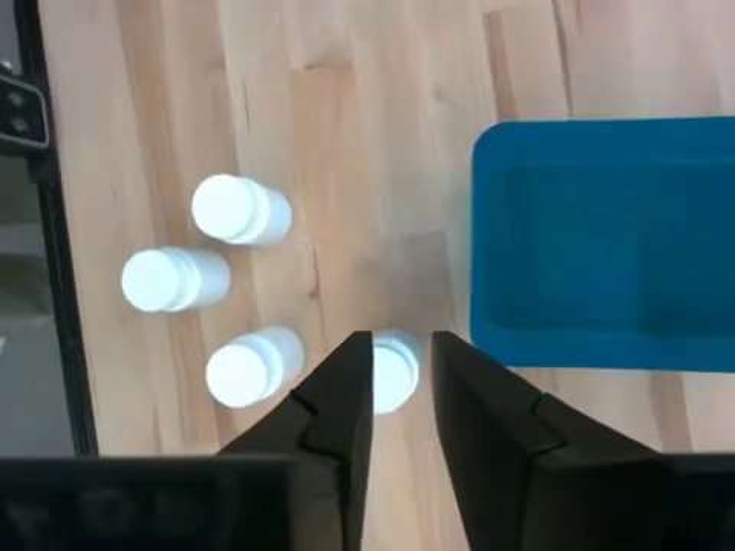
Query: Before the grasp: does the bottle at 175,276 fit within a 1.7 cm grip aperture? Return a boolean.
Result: False
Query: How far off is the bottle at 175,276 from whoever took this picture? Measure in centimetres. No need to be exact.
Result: 28 cm
